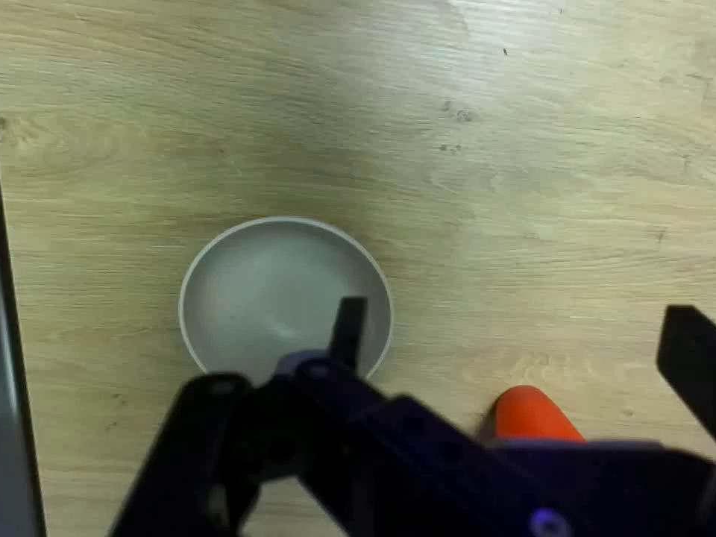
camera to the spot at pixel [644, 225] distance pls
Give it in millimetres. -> 447
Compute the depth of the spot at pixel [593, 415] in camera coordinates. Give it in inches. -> 20.0
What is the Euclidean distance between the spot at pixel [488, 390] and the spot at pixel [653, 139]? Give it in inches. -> 10.1
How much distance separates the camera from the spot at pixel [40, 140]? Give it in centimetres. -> 42.5
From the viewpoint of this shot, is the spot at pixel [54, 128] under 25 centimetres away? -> no
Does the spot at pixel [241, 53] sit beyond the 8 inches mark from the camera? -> yes
